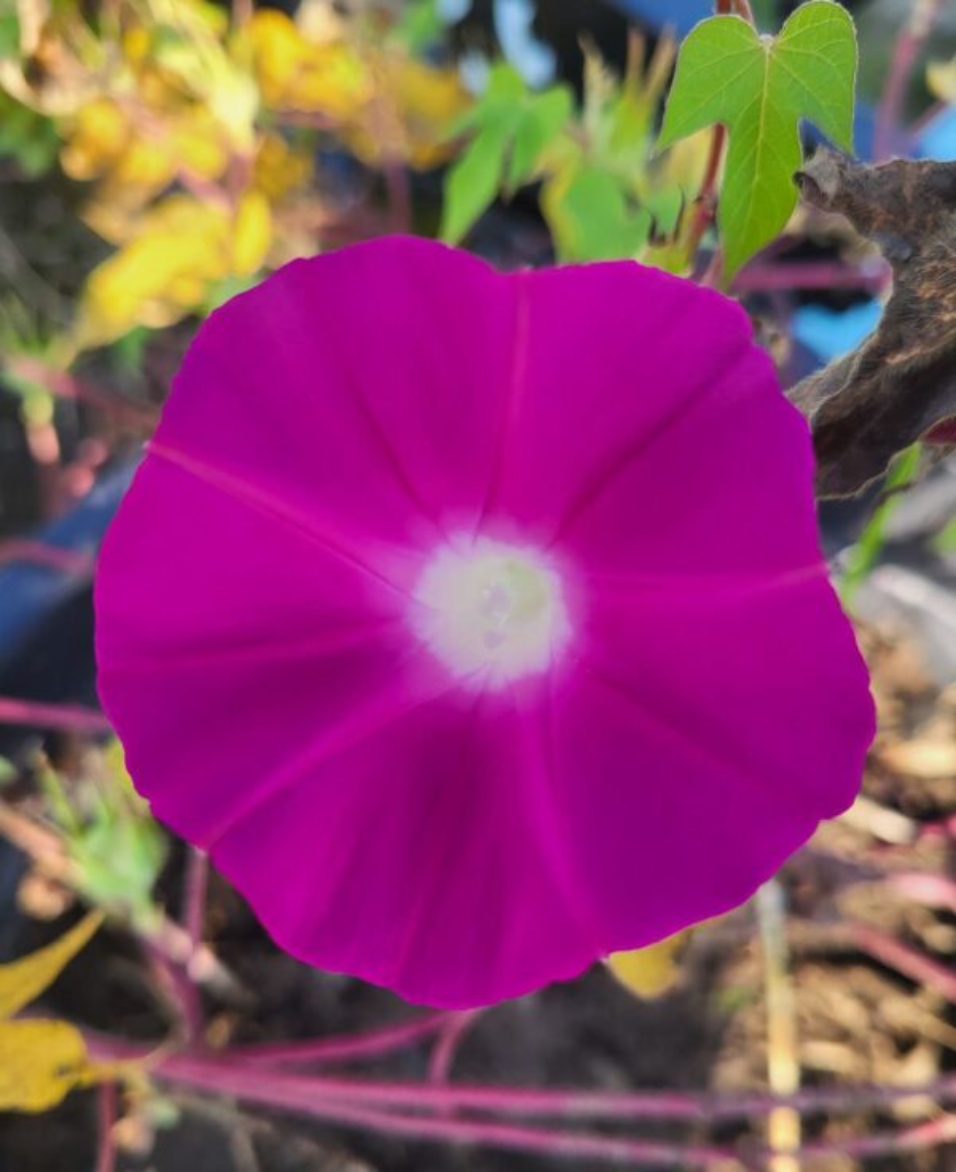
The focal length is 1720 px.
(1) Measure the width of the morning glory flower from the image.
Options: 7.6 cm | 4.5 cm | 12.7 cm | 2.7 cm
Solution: 7.6 cm
